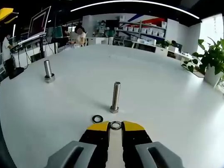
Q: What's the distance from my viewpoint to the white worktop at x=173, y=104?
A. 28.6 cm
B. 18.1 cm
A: B
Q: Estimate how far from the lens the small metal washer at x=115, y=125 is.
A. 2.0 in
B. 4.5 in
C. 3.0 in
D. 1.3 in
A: B
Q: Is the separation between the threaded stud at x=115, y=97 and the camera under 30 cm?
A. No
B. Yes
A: B
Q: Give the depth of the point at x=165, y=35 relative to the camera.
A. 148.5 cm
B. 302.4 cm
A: B
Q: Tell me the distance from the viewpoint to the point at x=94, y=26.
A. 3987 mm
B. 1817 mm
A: A
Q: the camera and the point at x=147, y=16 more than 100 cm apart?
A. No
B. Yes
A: B
